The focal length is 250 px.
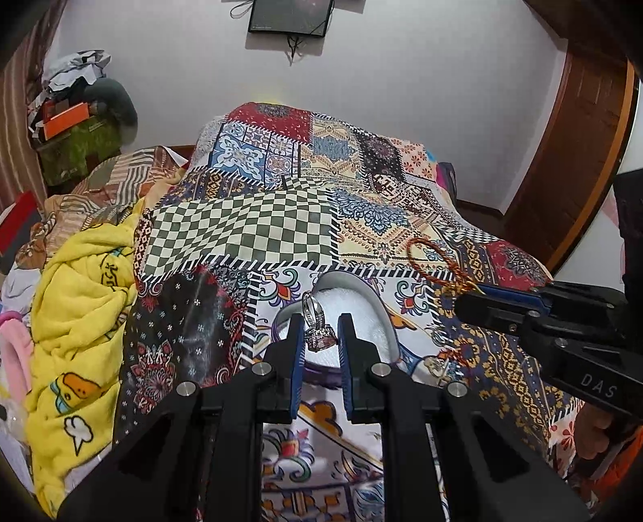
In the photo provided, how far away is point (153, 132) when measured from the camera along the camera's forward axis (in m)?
1.118

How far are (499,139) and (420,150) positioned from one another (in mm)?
1328

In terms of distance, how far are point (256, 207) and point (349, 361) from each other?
0.804 feet

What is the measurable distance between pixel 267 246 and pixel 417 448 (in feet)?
0.779

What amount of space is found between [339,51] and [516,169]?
1747mm

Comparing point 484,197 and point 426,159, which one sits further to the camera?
point 484,197

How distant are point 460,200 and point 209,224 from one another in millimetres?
2041

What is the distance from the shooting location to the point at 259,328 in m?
0.196

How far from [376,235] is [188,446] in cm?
28.8

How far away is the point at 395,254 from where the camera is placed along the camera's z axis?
28.3 centimetres

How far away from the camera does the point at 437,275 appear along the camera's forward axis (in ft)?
0.919

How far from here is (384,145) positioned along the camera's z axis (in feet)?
2.260

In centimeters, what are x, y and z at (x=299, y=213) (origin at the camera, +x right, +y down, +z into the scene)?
(-2.5, -5.5, 28.6)

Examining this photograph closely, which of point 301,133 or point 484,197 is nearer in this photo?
point 301,133

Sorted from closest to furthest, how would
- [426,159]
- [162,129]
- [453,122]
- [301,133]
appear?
[301,133] < [426,159] < [162,129] < [453,122]

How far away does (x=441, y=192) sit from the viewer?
0.712 metres

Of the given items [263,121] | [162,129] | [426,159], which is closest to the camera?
[263,121]

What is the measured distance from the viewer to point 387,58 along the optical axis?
3.304ft

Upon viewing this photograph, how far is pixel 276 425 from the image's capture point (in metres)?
0.147

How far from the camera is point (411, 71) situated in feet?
3.493

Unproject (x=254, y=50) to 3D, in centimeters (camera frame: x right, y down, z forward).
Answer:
(-35.4, -110.1, 92.0)

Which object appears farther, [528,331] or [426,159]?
[426,159]

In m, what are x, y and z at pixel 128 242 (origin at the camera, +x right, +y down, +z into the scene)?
(-0.307, -0.029, 0.308)
